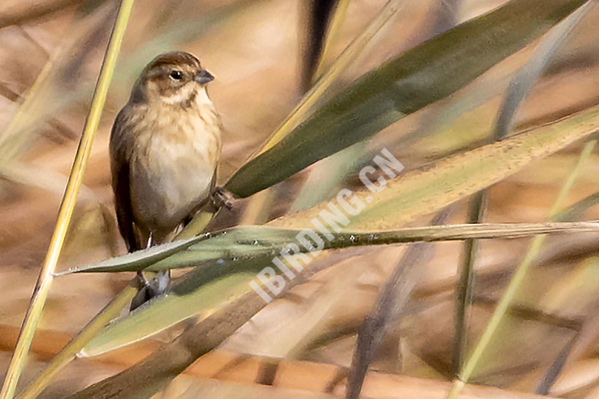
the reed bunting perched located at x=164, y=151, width 5.0 centimetres
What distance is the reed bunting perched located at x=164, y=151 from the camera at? 57.2 centimetres
